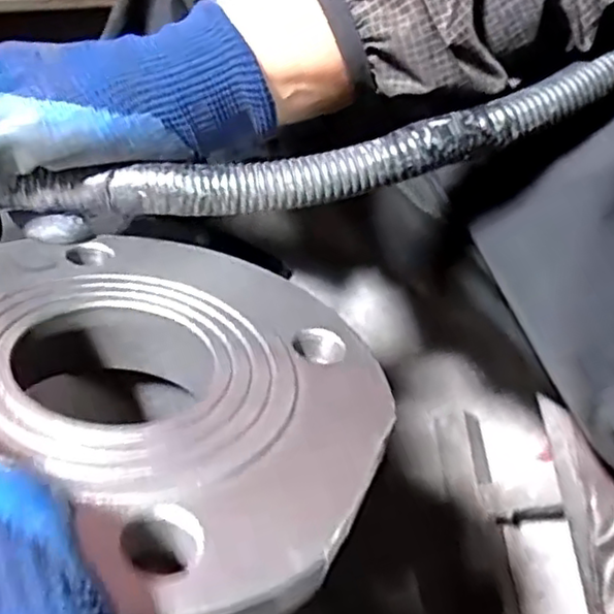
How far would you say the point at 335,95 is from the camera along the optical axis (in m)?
0.304

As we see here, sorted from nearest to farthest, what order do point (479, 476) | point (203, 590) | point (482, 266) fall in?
point (203, 590)
point (482, 266)
point (479, 476)

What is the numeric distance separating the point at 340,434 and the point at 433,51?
0.155 m

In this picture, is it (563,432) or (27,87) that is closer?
(27,87)

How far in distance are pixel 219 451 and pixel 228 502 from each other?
18 mm

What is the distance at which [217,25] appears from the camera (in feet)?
0.878

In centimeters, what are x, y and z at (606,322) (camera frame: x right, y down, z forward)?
(14.0, 0.5, 36.3)

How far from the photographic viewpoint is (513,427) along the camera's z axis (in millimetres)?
682

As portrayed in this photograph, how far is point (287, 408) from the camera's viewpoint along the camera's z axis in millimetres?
226

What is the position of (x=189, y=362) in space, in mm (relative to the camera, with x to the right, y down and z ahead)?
(-44, 20, 270)

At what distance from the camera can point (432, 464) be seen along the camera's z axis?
646 millimetres

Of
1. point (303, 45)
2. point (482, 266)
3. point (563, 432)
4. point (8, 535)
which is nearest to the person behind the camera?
point (8, 535)

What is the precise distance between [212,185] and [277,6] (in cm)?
7.9

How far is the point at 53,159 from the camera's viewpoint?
0.259m

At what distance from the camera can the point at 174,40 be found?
0.880ft

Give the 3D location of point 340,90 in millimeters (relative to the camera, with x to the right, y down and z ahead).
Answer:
(14, -93, 301)

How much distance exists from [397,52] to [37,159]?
0.147 m

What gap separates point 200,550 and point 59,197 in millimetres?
162

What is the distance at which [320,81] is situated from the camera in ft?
0.960

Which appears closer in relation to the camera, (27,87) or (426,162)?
(27,87)

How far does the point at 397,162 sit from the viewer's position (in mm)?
288

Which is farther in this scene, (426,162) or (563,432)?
(563,432)

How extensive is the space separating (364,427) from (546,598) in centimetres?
48.6
